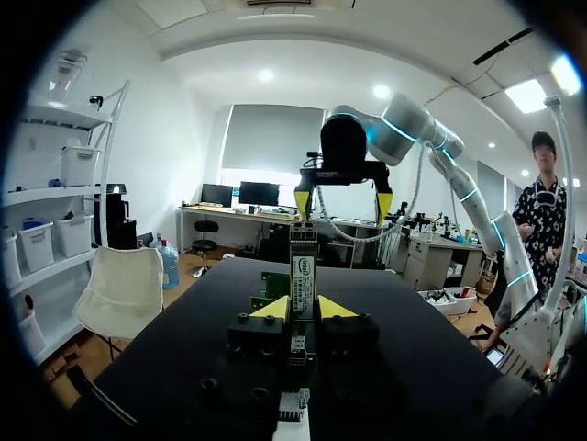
**please estimate depth for the optical module at <303, 266>
A: 0.49 metres
B: 0.05 metres
C: 0.23 metres
D: 0.11 metres**
D

**please estimate depth for the spot at <169, 197>
A: 3.78 metres
B: 2.15 metres
C: 11.66 metres
D: 6.64 metres**
B

**please estimate depth for the spot at <285, 96>
A: 3.91 metres
B: 1.59 metres
C: 2.49 metres
D: 6.14 metres**
C

**please estimate depth for the spot at <155, 132>
A: 1.61 metres
B: 2.77 metres
C: 4.79 metres**
A

**please estimate depth for the spot at <186, 80>
A: 3.56 metres
B: 1.79 metres**
B

**please estimate depth for the spot at <378, 78>
A: 4.64 metres
B: 2.81 metres
C: 1.70 metres**
C

**camera to the spot at <171, 177> distance pls
A: 4.31 metres
B: 2.12 metres**
B

